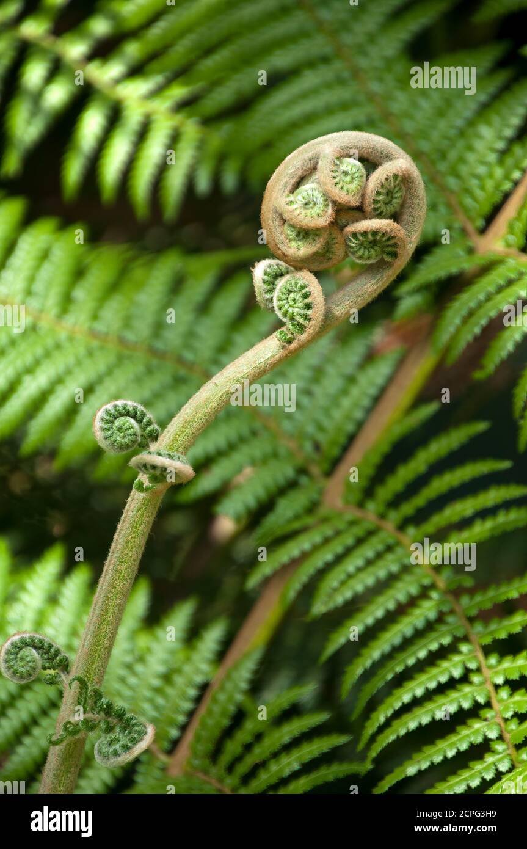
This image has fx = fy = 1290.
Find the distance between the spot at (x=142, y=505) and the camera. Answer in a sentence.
The distance between the lens and the spot at (x=142, y=505) is 43.0 cm.
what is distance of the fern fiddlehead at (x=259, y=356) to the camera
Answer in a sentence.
Along the camera's viewing axis, the fern fiddlehead at (x=259, y=356) is 43.2 cm out.
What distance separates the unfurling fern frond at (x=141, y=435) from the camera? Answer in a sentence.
In camera coordinates, the unfurling fern frond at (x=141, y=435) has a depth of 43.6 cm.
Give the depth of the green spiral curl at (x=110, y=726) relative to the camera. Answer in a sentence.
Relative to the camera, the green spiral curl at (x=110, y=726) sits at a depth of 44.3 cm.
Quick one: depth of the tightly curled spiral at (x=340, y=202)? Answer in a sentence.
The camera depth at the tightly curled spiral at (x=340, y=202) is 43.7 cm.
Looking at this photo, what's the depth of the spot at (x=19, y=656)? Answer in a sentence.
In this image, the depth of the spot at (x=19, y=656) is roughly 44.0 cm.
